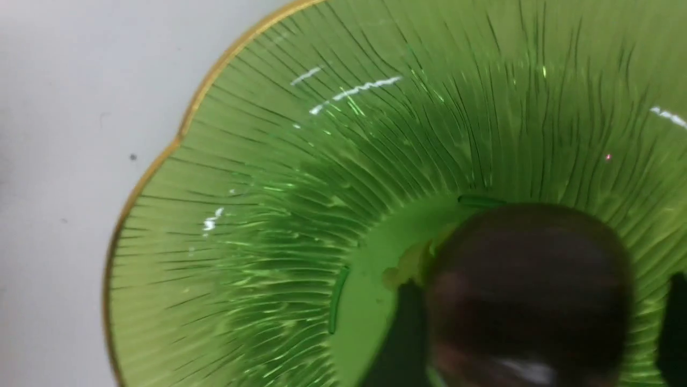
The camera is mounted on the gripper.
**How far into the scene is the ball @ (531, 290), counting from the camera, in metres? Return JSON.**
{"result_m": 0.116}

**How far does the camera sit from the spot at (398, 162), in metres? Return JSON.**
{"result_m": 0.188}

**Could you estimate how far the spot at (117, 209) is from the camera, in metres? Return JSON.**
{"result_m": 0.231}

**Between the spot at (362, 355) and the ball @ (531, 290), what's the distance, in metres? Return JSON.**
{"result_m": 0.097}

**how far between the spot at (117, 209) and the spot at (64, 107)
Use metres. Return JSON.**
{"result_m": 0.061}

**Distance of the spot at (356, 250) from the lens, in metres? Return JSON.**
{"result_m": 0.197}

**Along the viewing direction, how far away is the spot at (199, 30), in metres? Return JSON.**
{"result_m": 0.222}

